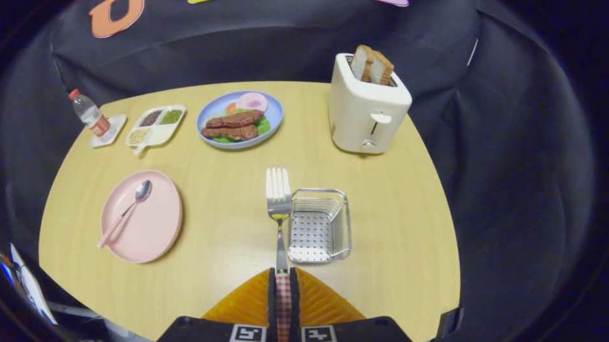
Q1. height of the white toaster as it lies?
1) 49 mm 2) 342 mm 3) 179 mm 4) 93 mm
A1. 3

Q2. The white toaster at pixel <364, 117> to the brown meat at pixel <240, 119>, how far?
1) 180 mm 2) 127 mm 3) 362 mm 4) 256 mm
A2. 4

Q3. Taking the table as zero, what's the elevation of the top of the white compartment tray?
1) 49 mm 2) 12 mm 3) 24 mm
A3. 3

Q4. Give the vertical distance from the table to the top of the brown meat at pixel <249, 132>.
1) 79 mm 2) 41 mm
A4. 2

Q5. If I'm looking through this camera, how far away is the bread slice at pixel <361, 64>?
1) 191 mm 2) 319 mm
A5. 2

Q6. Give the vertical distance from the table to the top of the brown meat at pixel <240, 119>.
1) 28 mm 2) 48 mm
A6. 2

